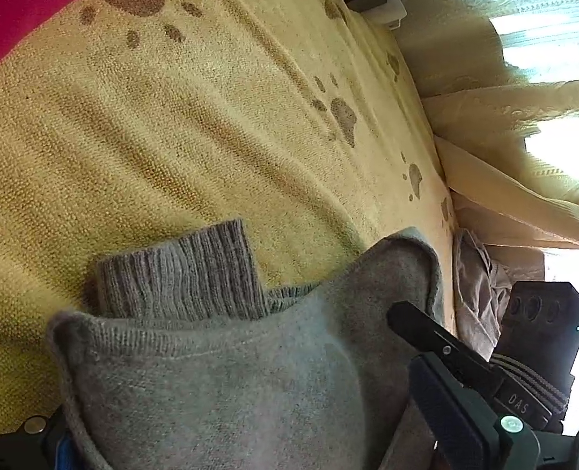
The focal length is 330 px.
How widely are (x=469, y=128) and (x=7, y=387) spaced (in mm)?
548

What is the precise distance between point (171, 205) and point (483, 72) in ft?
1.535

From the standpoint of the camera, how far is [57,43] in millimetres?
92

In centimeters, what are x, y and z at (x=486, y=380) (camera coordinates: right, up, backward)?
(10.6, -7.4, -14.0)

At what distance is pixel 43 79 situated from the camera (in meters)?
0.089

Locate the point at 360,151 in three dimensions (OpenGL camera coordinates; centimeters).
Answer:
(5.9, 7.0, -26.5)

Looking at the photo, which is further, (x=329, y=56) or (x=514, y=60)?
(x=514, y=60)

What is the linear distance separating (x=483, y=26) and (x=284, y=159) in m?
0.408

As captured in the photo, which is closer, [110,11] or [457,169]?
[110,11]

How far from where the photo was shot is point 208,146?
14.9cm

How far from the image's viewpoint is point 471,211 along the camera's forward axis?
1.618ft

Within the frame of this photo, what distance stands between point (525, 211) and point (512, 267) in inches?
7.83

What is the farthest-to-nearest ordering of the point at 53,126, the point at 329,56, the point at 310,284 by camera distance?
the point at 329,56 > the point at 310,284 > the point at 53,126

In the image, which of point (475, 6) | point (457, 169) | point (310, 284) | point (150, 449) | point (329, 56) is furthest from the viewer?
point (457, 169)

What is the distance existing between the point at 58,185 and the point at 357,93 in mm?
255

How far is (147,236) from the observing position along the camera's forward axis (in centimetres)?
12.0

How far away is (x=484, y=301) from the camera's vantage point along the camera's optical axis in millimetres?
490

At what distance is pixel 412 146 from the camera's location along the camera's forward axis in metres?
0.380

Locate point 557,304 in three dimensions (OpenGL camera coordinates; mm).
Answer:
(190, -44, -173)

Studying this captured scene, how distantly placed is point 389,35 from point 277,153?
35.5cm

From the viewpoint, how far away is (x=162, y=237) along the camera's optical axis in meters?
0.124

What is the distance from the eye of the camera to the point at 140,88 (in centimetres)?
12.2

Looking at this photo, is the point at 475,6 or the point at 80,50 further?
the point at 475,6
